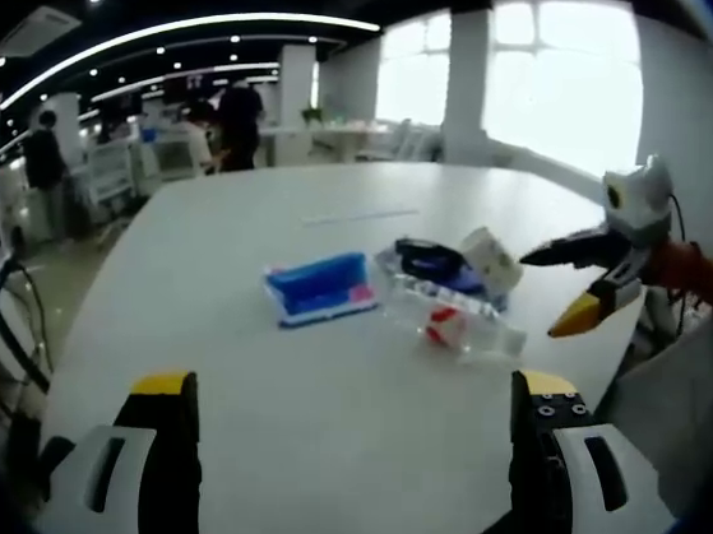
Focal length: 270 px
[request] Compare pixel (214, 96) with pixel (237, 199): which one is closer to the camera?
[reply] pixel (237, 199)
[request] In the actual world, pixel (254, 386) is how far from pixel (518, 168), in meters?
[reply] 2.77
[request] Check whether pixel (518, 168) lies at a greater depth than pixel (254, 386).
[reply] yes
[request] How far is pixel (186, 145) from me, looking through this camera, in meters?
[reply] 1.73
[request] Does the camera see pixel (351, 142) at a greater distance than pixel (240, 335)?
[reply] yes
